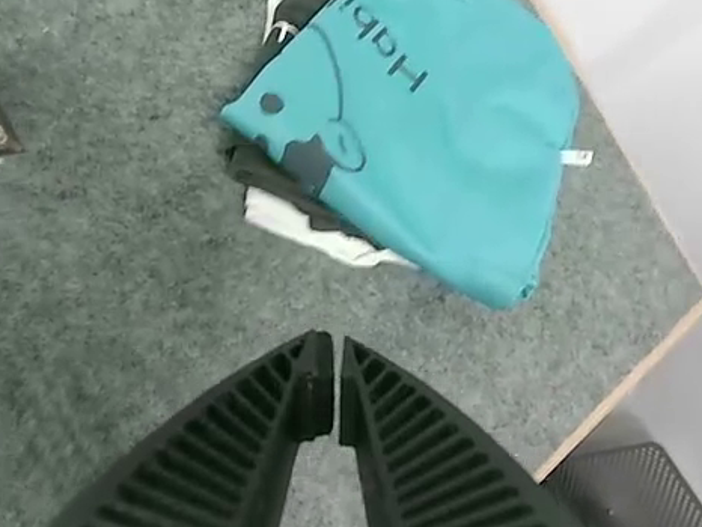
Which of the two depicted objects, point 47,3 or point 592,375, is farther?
point 592,375

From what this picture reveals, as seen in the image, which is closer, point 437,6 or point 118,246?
point 118,246

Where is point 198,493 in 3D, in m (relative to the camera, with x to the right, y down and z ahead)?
(-0.019, 0.029, 0.089)

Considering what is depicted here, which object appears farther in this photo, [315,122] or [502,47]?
[502,47]

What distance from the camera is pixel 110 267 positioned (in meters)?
0.27

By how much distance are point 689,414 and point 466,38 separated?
421mm

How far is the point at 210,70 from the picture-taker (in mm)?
325

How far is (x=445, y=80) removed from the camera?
31.8 centimetres

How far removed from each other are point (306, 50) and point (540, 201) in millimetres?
126

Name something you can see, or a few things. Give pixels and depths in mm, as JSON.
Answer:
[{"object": "small white tag", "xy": [576, 158], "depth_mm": 317}, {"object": "folded teal shirt", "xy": [440, 134], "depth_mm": 307}, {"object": "grey felt table cover", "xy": [110, 270], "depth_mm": 273}]

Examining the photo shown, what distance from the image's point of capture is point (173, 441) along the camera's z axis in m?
0.10

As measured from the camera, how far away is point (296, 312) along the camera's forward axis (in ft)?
1.01

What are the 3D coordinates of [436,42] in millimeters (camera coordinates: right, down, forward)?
(41, -107, 324)

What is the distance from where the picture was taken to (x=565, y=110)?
33.3 centimetres

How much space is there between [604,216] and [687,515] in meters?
0.38

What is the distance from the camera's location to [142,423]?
26.0 cm

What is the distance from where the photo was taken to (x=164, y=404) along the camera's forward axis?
0.27m

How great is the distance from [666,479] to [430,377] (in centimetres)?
42.8
